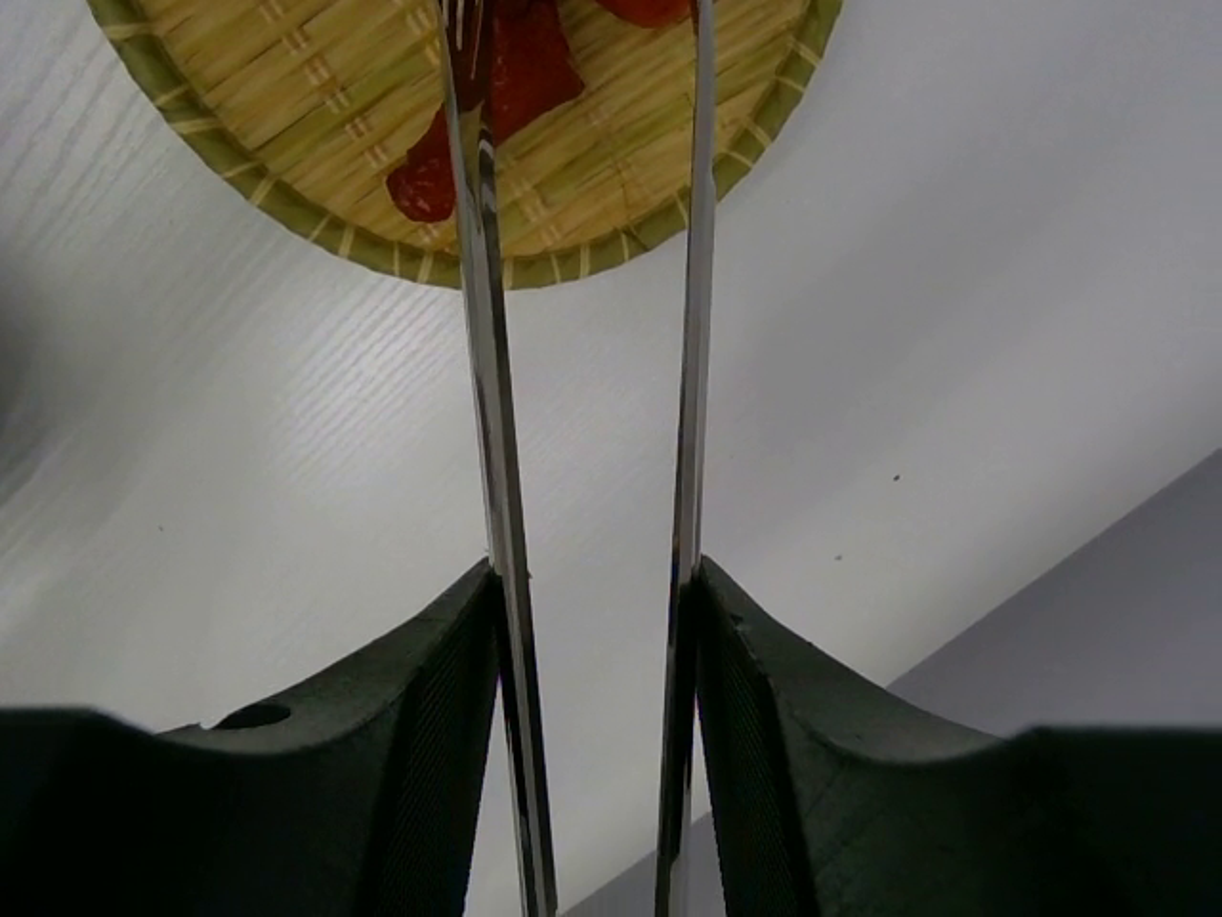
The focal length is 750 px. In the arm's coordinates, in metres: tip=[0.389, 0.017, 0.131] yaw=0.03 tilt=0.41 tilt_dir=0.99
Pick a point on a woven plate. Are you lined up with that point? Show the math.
Woven plate: at (302, 100)
Where the gripper would land: (513, 353)
Offset right in the picture ≈ -0.050 m
Offset up in the picture ≈ 0.077 m
Picture right, in the arm's axes = (cos(yaw), sin(yaw)) = (cos(0.03), sin(0.03)) = (1.000, 0.030)
Picture up, in the arm's axes = (-sin(yaw), cos(yaw)) = (-0.030, 1.000)
Move = offset right × picture right + offset up × picture up = -0.050 × (1.000, 0.030) + 0.077 × (-0.030, 1.000) = (-0.052, 0.075) m
New position = tip + move = (0.389, 0.017) + (-0.052, 0.075) = (0.337, 0.092) m
Length of the move = √((-0.052)² + 0.075²) = 0.091 m
Lined up (within 0.02 m)? 0.091 ≥ 0.02, so no
